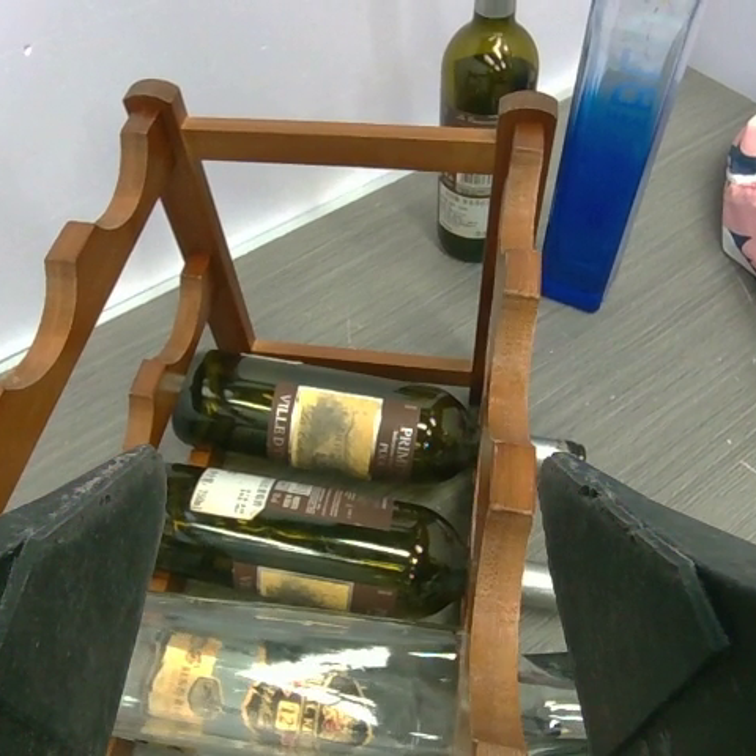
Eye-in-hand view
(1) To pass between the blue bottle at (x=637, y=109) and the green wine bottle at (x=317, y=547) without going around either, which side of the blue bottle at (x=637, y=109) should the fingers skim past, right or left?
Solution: left
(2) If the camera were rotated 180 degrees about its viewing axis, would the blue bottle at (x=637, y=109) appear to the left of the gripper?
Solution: yes
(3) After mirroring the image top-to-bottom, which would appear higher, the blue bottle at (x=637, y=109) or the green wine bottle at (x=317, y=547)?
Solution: the green wine bottle
